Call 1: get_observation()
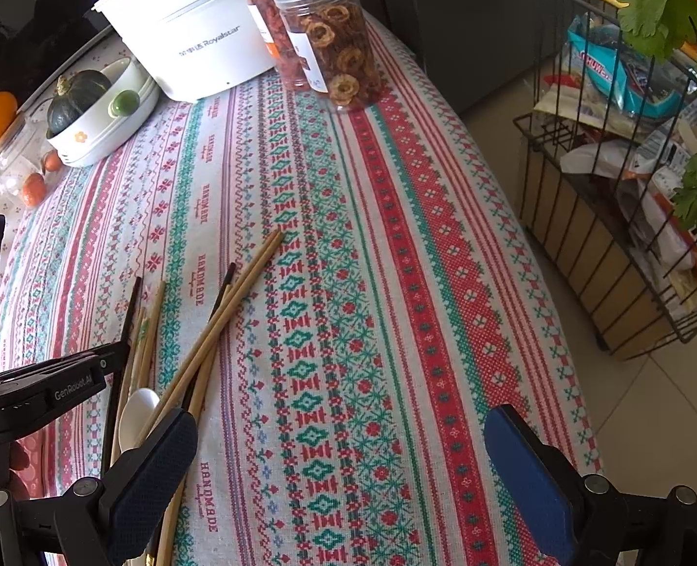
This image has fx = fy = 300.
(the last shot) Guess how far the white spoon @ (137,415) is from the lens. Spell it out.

one hundred eighty-three millimetres

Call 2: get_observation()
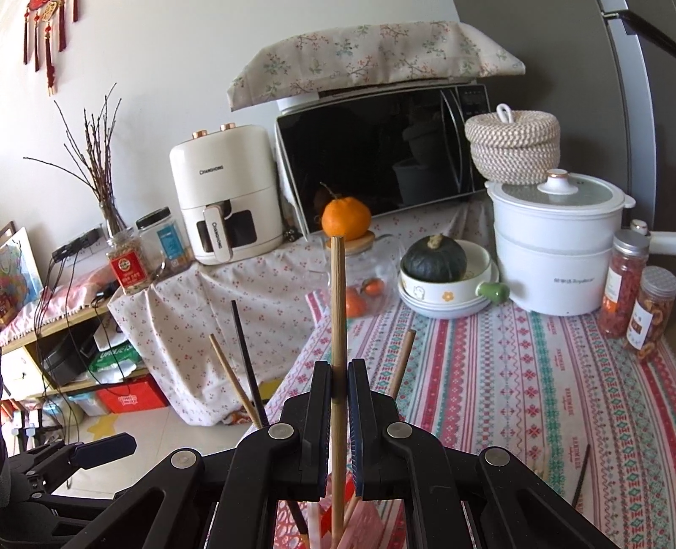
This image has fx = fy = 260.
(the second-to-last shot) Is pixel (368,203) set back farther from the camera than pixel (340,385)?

yep

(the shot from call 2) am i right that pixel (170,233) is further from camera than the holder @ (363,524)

yep

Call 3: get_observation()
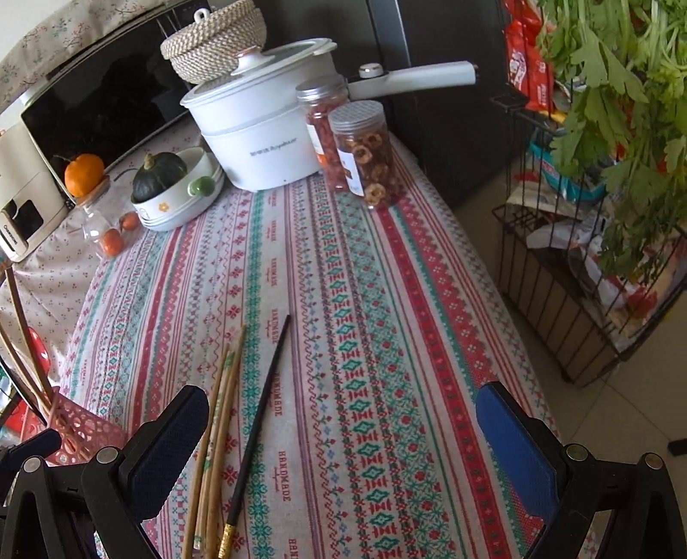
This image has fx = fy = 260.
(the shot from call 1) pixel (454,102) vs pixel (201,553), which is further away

pixel (454,102)

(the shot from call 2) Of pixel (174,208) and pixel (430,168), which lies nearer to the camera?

pixel (430,168)

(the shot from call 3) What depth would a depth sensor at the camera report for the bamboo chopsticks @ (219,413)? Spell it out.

two hundred fifty-two millimetres

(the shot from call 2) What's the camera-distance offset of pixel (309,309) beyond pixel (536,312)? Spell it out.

three hundred nine millimetres

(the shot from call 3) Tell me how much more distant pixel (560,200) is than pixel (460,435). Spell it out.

one hundred sixteen millimetres

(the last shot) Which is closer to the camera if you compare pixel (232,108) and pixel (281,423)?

pixel (281,423)

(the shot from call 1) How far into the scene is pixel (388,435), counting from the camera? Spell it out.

one hundred sixty-one millimetres

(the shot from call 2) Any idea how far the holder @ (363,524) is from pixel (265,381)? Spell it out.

five hundred sixty-five millimetres

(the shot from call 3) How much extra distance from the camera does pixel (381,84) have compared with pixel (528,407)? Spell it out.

two hundred four millimetres

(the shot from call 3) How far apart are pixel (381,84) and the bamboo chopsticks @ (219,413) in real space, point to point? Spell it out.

four hundred sixty-six millimetres

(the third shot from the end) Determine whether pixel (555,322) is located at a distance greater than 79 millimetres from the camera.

yep

